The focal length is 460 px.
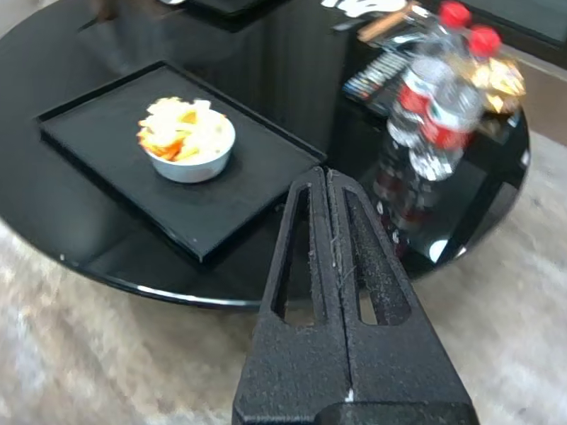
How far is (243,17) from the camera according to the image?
956mm

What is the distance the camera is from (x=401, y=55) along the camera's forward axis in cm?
86.4

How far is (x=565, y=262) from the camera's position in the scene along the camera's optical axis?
1.128 metres

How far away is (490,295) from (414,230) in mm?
574

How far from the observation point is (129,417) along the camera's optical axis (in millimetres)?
815

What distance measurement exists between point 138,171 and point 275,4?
604 millimetres

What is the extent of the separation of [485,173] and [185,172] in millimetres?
439

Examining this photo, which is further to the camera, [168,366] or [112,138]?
[168,366]

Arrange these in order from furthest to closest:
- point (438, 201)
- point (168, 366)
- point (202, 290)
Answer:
point (168, 366)
point (438, 201)
point (202, 290)

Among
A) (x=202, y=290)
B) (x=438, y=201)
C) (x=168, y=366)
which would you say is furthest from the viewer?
(x=168, y=366)

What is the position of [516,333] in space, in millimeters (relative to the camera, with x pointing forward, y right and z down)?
(982, 506, 263)

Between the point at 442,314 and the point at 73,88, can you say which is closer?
the point at 73,88

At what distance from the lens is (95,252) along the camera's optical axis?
524mm

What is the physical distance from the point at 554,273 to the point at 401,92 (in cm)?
73.3

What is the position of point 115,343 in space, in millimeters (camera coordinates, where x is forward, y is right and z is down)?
(905, -332, 258)

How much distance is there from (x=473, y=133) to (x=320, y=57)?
12.71 inches

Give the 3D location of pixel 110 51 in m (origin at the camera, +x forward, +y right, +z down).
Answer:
(0.821, -0.316, -0.294)

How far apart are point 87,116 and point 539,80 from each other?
1.705 m

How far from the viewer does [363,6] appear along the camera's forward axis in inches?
40.22

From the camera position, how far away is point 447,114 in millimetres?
578

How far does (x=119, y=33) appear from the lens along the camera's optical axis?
2.843ft

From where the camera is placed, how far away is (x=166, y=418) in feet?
2.689

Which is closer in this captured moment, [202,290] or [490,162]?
[202,290]
